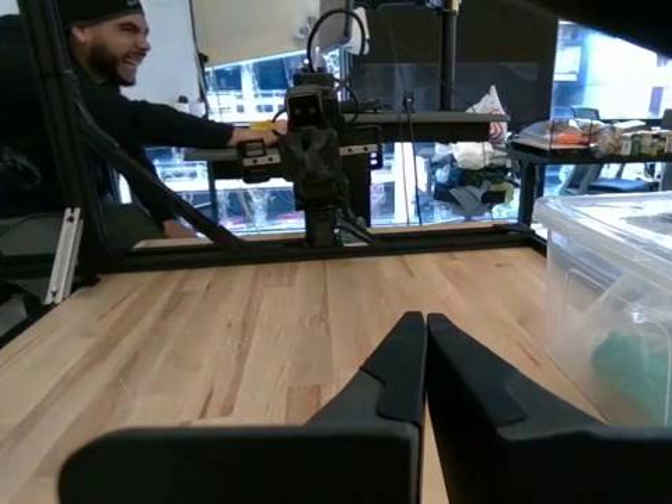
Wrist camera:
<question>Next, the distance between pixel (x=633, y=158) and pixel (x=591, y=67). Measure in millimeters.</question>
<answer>approximately 1365mm</answer>
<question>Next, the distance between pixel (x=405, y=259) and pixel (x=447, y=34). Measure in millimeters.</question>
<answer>approximately 1035mm</answer>
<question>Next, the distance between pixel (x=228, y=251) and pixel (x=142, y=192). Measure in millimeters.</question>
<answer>approximately 154mm</answer>
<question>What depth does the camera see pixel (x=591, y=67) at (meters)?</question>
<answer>approximately 3.139m</answer>
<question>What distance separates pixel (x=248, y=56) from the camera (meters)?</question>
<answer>approximately 2.983m</answer>
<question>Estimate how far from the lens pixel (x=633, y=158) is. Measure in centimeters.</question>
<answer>approximately 215.8cm</answer>
